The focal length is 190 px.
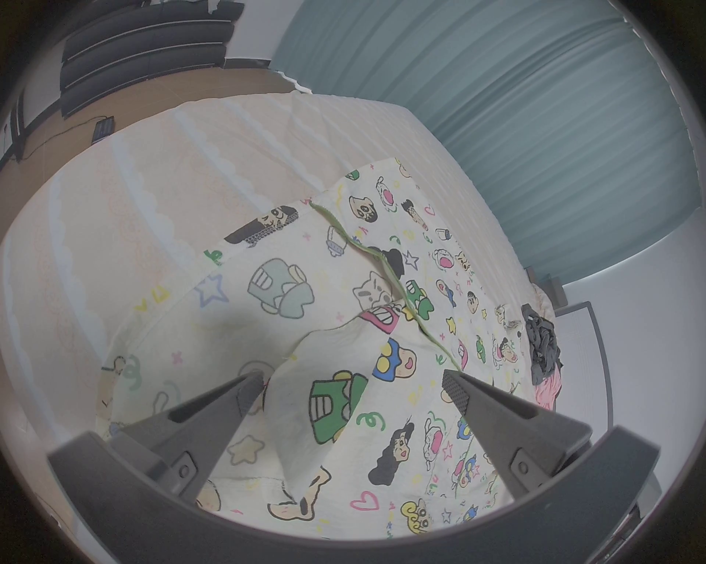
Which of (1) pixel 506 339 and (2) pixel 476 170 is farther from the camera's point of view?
(2) pixel 476 170

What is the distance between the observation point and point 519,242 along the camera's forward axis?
4.099 feet

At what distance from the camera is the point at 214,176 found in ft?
0.427

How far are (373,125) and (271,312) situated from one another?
1.576 ft

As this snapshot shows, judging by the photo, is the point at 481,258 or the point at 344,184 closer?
the point at 344,184

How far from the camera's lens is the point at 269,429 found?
8.8 cm

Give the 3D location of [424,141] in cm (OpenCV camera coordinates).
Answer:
(28.0, -53.9, 60.6)

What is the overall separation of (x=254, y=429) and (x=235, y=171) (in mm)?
202

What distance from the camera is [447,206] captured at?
417 millimetres

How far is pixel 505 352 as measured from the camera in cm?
33.5

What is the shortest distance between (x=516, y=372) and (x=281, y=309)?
484 millimetres

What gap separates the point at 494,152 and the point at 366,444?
5.266 feet

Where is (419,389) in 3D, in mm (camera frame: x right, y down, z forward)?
(64, 102, 160)

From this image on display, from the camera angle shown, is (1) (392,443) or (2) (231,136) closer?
(1) (392,443)

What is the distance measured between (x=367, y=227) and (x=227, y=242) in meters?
0.139

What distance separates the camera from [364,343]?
13.4 centimetres

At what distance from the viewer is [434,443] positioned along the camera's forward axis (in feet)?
0.496

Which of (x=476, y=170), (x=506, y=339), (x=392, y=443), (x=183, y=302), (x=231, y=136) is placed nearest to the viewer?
(x=183, y=302)

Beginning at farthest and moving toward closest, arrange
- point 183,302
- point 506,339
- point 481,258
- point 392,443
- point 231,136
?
1. point 481,258
2. point 506,339
3. point 231,136
4. point 392,443
5. point 183,302

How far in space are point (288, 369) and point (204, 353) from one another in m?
0.051

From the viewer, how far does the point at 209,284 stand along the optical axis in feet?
0.336

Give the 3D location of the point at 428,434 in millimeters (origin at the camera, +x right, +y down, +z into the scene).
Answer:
(78, 155, 151)

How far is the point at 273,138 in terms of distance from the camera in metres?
0.185
